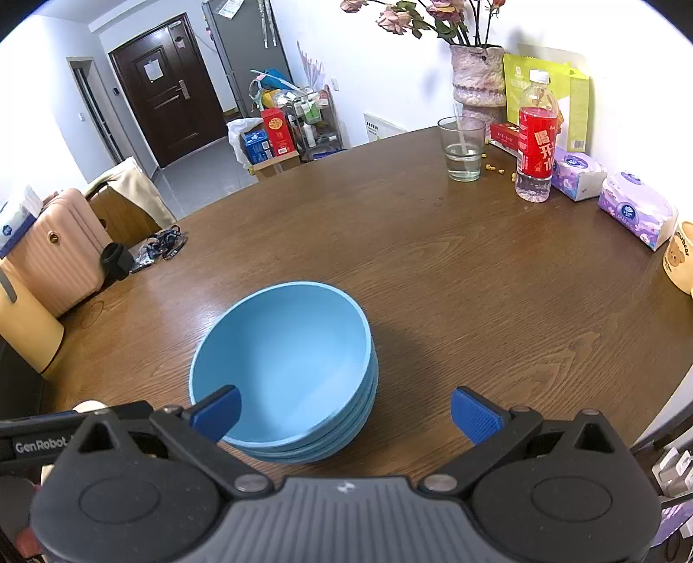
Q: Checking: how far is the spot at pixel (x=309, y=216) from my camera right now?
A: 54.4 centimetres
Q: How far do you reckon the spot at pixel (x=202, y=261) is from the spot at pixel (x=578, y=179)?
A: 67.1 centimetres
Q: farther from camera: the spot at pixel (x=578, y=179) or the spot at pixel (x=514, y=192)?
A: the spot at pixel (x=514, y=192)
